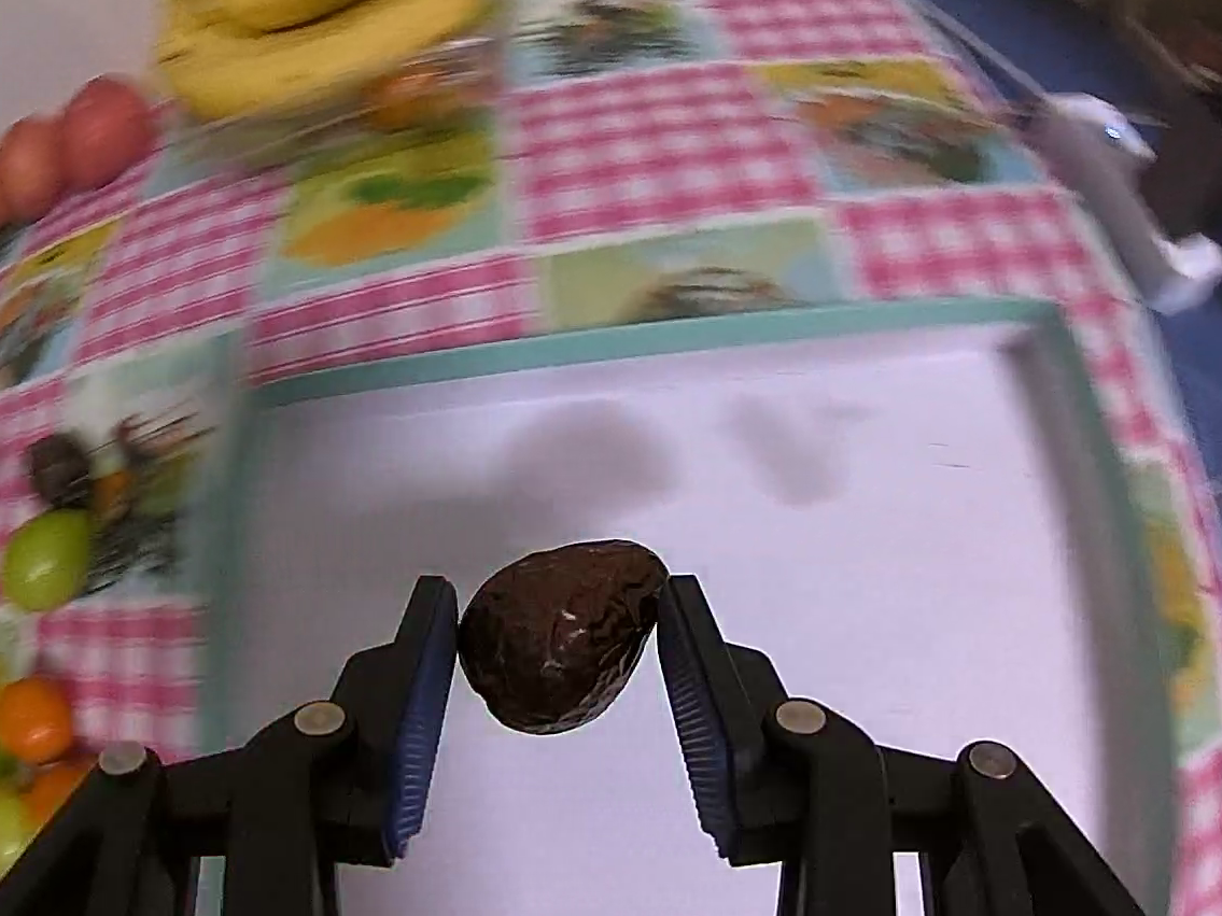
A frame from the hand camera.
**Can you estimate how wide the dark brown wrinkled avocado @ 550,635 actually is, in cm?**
3.1 centimeters

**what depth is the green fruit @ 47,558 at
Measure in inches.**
8.1 inches or so.

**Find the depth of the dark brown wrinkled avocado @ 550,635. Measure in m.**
0.106 meters from the camera.

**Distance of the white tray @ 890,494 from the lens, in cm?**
I'd estimate 19.0 centimeters.

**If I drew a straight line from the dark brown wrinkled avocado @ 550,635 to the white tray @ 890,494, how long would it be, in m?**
I get 0.138 meters.

